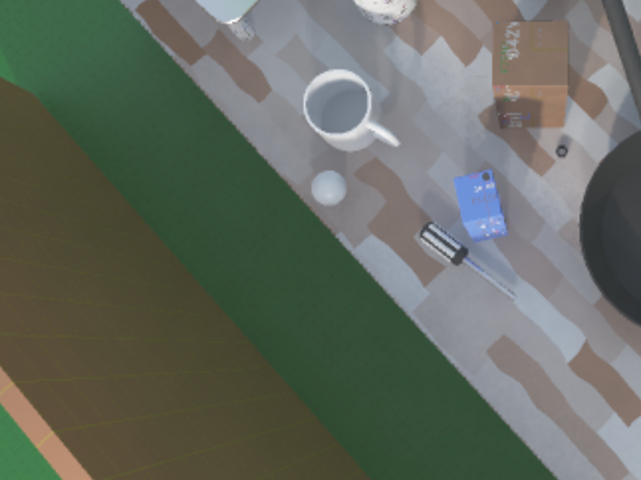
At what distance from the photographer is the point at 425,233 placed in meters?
1.234

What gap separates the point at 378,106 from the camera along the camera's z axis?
125.3cm

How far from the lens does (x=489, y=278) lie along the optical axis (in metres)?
1.223

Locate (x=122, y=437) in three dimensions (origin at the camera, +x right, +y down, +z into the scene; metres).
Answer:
(-0.196, 0.196, 1.145)

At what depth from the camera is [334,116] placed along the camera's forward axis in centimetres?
128.9

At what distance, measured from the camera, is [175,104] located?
81.56 inches

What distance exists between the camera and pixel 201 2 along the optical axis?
1245 millimetres

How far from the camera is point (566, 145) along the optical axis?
123.7 cm

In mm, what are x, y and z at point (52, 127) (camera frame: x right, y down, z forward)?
(-476, -202, 2031)

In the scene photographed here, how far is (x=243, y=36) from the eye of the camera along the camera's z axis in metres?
1.307
